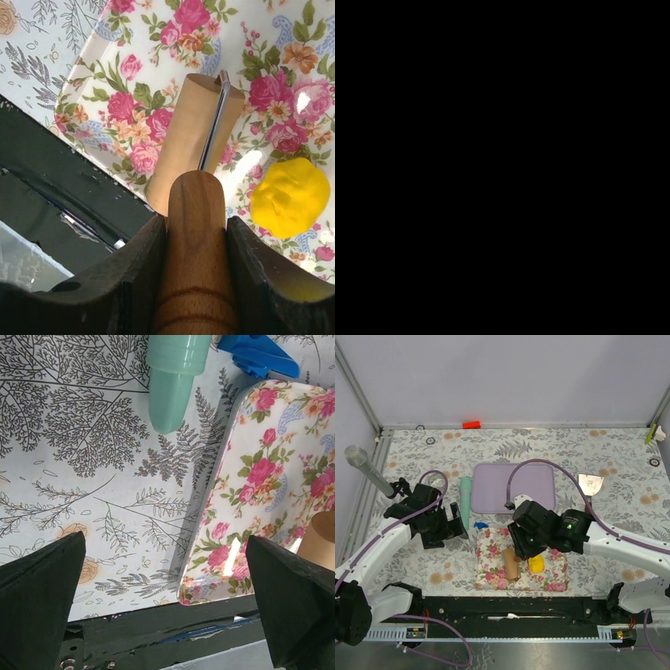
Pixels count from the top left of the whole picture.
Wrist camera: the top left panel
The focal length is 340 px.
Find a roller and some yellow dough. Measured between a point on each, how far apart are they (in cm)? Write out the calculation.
Roller: at (188, 135), depth ≈ 20.7 cm
Yellow dough: at (289, 196), depth ≈ 22.6 cm
Difference across the image ≈ 7.7 cm
Depth difference = 22.6 - 20.7 = 1.9 cm
Total distance = √(difference across the image² + depth difference²) = √(7.7² + 1.9²) = 7.9 cm
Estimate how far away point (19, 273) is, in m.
0.374
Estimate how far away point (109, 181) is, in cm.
31.5
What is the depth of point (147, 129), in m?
0.286
